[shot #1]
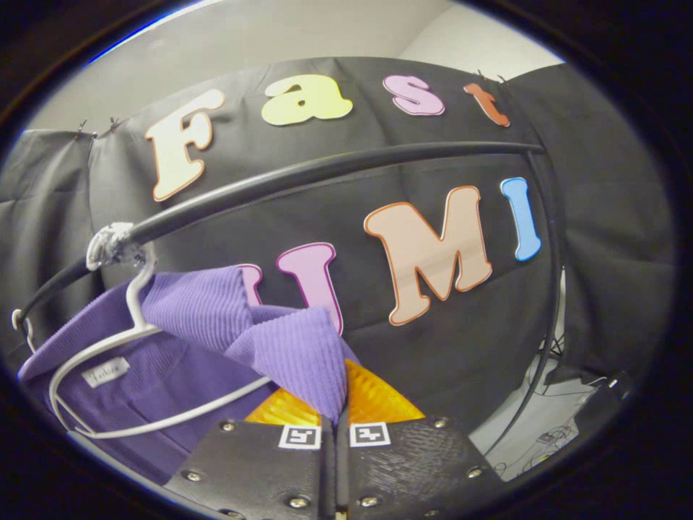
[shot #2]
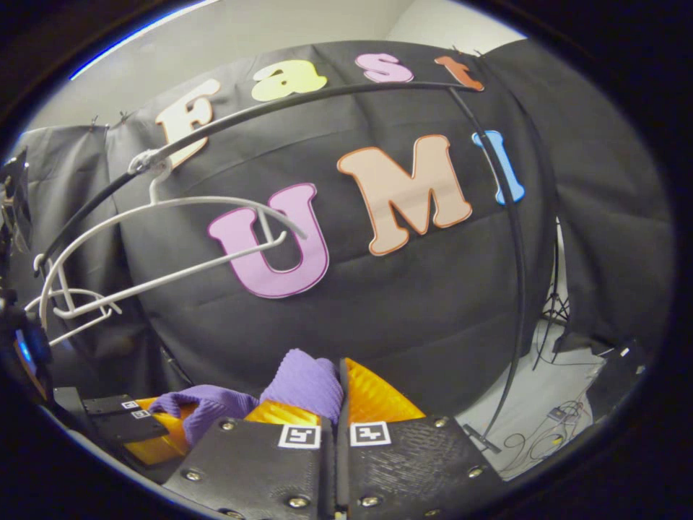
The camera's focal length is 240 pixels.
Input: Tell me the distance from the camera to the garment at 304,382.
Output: Somewhere near 9.7 cm.
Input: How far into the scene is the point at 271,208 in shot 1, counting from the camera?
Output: 46.1 cm.
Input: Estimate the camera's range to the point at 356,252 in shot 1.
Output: That's 49.1 cm.
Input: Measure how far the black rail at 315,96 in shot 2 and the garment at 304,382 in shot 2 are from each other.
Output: Roughly 33.2 cm.
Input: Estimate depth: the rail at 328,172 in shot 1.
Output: 15.8 cm from the camera.
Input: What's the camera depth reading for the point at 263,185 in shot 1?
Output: Around 14.5 cm.
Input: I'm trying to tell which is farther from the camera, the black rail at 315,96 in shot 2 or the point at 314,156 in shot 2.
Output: The point at 314,156 in shot 2 is farther.
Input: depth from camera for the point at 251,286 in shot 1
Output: Approximately 47.0 cm.
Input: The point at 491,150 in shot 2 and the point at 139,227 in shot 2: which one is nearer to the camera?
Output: Looks like the point at 491,150 in shot 2.
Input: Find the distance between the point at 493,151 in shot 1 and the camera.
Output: Maybe 20.8 cm.
